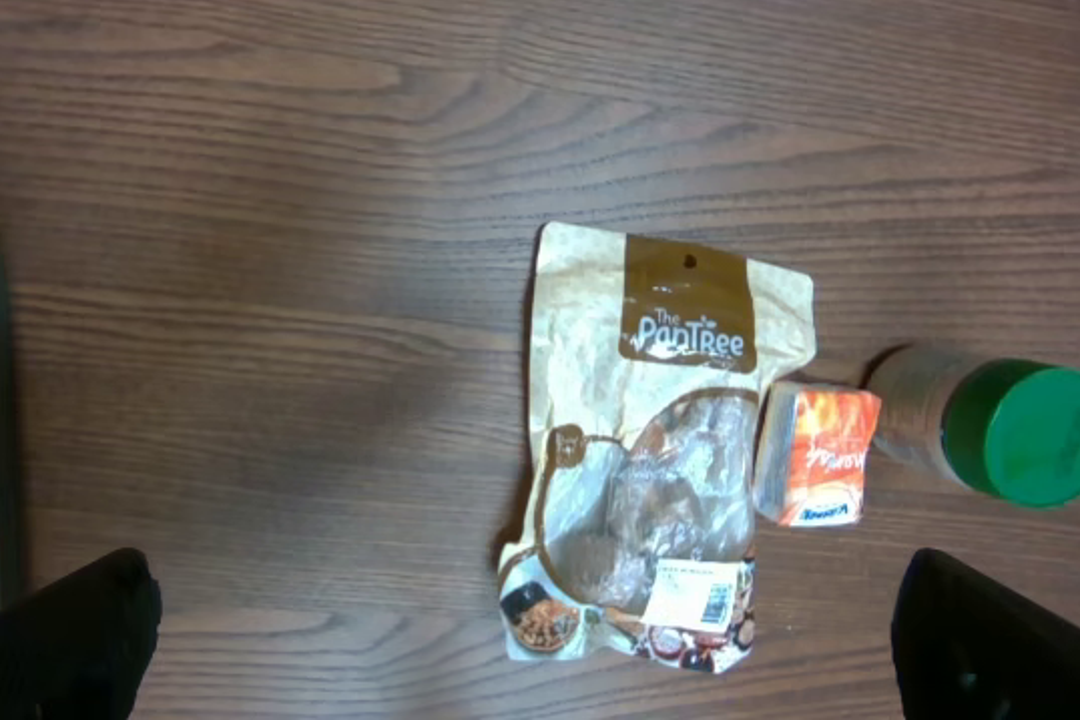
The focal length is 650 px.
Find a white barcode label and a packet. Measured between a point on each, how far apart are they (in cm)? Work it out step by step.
White barcode label: pixel (693, 592), depth ≈ 33.6 cm
Packet: pixel (671, 321), depth ≈ 32.0 cm
Difference in the image plane ≈ 14.0 cm
Depth difference = 33.6 - 32.0 = 1.6 cm
Distance = sqrt(difference in the image plane^2 + depth difference^2) = sqrt(14.0^2 + 1.6^2) = 14.1 cm
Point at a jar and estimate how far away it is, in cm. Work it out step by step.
Pixel: (1000, 422)
Opposite edges: (975, 489), (1001, 359)
Size in the image = sqrt((1001 - 975)^2 + (489 - 359)^2) = 133 px
True size ≈ 6.2 cm
Distance from the camera = focal length * true size / size in the image = 650 * 6.2 / 133 = 30.3 cm
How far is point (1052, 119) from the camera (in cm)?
35.8
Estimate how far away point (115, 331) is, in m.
0.317
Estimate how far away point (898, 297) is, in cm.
36.2
